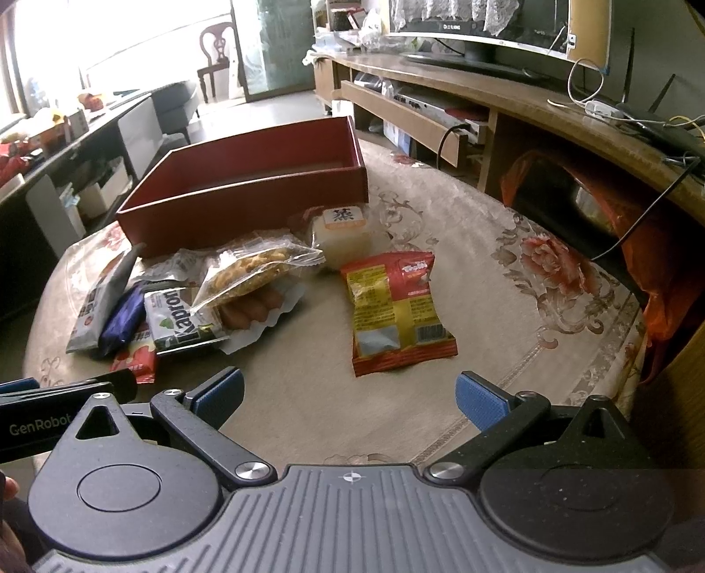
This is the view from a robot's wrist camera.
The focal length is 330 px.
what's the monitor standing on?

the wooden desk

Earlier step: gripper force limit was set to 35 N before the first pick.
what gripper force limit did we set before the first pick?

The gripper force limit was set to 35 N.

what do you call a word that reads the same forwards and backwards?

a palindrome

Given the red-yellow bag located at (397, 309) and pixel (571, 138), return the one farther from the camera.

Pixel (571, 138) is further.

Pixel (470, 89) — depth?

Pixel (470, 89) sits about 38.5 cm away.

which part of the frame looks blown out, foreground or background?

the background, at upper left

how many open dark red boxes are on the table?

There is one open dark red box.

